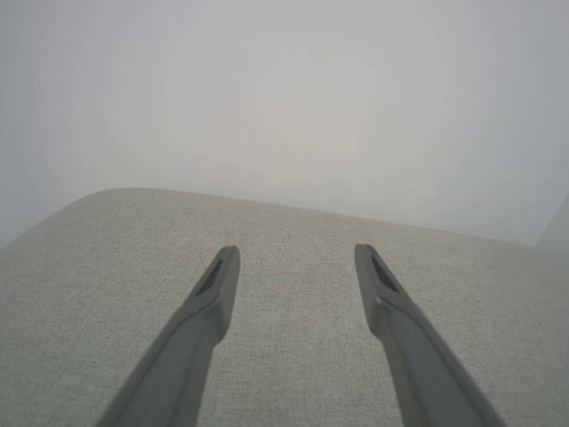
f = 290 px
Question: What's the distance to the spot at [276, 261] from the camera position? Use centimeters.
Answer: 33.0 cm

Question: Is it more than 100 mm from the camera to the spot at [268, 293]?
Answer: yep

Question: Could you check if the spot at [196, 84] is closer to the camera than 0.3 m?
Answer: nope

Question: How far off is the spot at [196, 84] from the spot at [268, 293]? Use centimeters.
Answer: 46.2 cm

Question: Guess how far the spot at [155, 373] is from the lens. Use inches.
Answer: 2.4 in

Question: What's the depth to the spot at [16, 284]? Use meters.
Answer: 0.271 m

